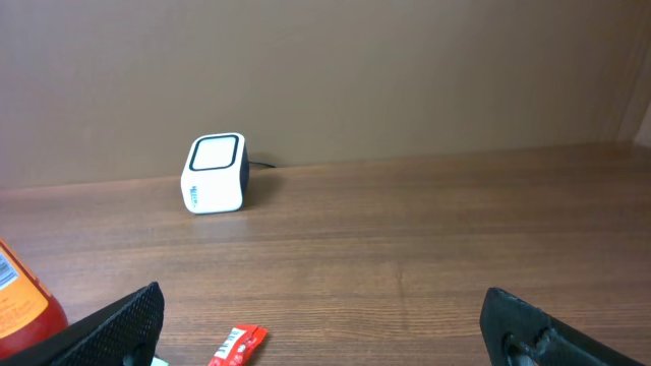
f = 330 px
Input: Checking: how far is the surface at 145,212 from my camera right now?
[A] 28 cm
[B] 53 cm
Output: [B] 53 cm
Input: Please compare the surface at 411,313 and the surface at 254,133 and say which is nearer to the camera.
[A] the surface at 254,133
[B] the surface at 411,313
Output: [B] the surface at 411,313
Input: Between the surface at 58,326 and the surface at 191,60, how far is it?
[A] 70 cm
[B] 43 cm
Output: [B] 43 cm
Input: I want to know how far the surface at 411,313 is from the surface at 275,234.
[A] 33 cm
[B] 13 cm
[C] 52 cm
[D] 21 cm
Output: [D] 21 cm
Input: Distance of the surface at 145,212 relative to the surface at 420,151?
[A] 49 cm
[B] 30 cm
Output: [A] 49 cm
Input: I want to know how far the surface at 275,234 is from the camera.
[A] 22 cm
[B] 63 cm
[C] 31 cm
[D] 44 cm
Output: [D] 44 cm
Input: So how far away from us is the surface at 191,60 in this picture?
[A] 55 cm
[B] 137 cm
[C] 87 cm
Output: [A] 55 cm
Input: Please report the distance between the lens and the surface at 420,151.
[A] 62 cm
[B] 128 cm
[C] 30 cm
Output: [A] 62 cm
